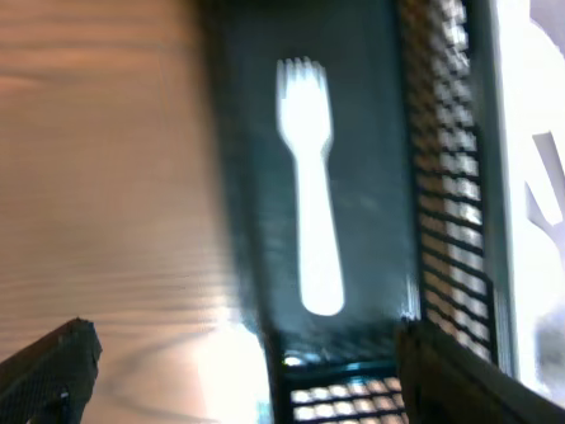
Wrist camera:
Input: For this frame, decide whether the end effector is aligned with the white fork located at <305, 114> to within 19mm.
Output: no
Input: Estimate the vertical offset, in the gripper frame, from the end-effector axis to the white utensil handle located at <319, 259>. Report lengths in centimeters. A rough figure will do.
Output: down by 9cm
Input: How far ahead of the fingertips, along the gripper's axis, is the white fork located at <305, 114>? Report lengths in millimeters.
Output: 189mm
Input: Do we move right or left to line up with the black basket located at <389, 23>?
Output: right
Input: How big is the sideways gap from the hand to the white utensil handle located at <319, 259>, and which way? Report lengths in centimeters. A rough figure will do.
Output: right by 5cm
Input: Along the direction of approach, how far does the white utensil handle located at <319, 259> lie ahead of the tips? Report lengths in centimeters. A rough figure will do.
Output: 16cm
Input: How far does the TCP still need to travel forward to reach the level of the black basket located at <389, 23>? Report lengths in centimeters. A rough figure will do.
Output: 20cm
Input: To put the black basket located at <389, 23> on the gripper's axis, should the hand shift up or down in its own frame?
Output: up
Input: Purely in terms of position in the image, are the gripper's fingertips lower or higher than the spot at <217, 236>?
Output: lower
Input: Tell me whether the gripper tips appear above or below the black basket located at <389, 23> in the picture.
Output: below
